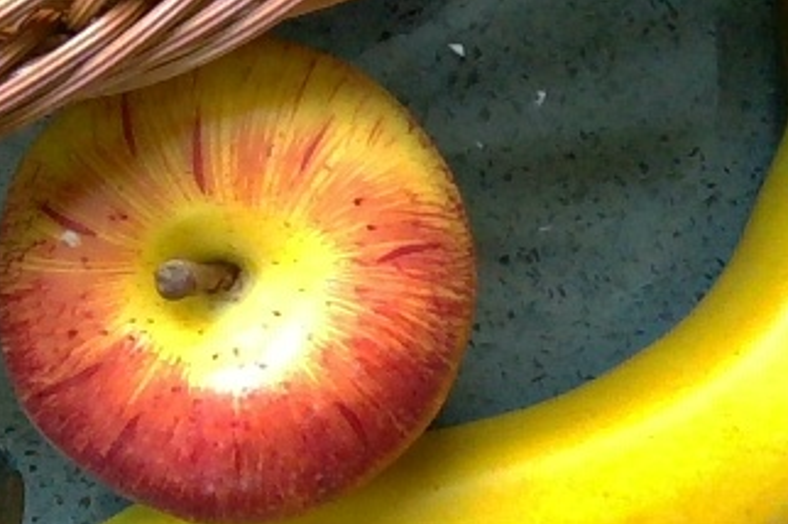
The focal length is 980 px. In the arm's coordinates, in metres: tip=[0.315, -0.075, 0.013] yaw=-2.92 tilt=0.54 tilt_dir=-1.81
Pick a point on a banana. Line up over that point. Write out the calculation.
Banana: at (546, 517)
Spot straight below the gripper: (319, 420)
Offset right in the picture ≈ 0.049 m
Offset up in the picture ≈ -0.023 m
Picture right, in the arm's axes = (cos(yaw), sin(yaw)) = (cos(-2.92), sin(-2.92)) = (-0.976, -0.220)
Picture up, in the arm's axes = (-sin(yaw), cos(yaw)) = (0.220, -0.976)
Move = offset right × picture right + offset up × picture up = 0.049 × (-0.976, -0.220) + (-0.023) × (0.220, -0.976) = (-0.053, 0.012) m
Goal = tip + move = (0.315, -0.075) + (-0.053, 0.012) = (0.262, -0.063) m
Distance to move = √((-0.053)² + 0.012²) = 0.054 m
Lined up before the move (within 0.02 m)? 0.054 ≥ 0.02, so no
